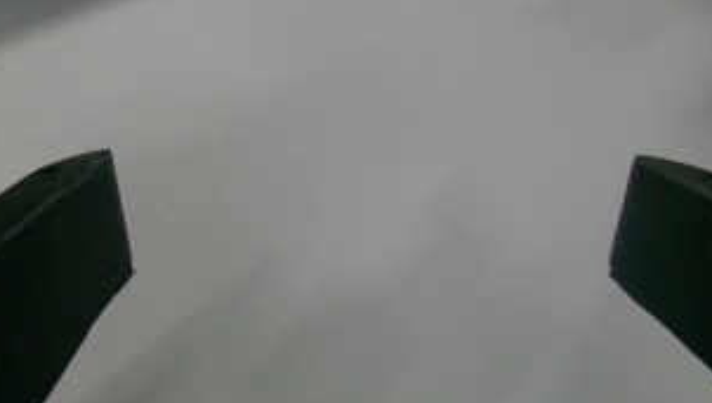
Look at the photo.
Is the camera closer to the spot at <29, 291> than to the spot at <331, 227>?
Yes.
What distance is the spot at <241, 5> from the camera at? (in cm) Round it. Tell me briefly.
Approximately 19 cm.
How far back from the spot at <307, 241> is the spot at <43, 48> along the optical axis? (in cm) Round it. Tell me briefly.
Around 2 cm deeper.
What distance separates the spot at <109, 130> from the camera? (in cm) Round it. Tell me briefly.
About 15 cm from the camera.
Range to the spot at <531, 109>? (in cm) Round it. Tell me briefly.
18 cm.
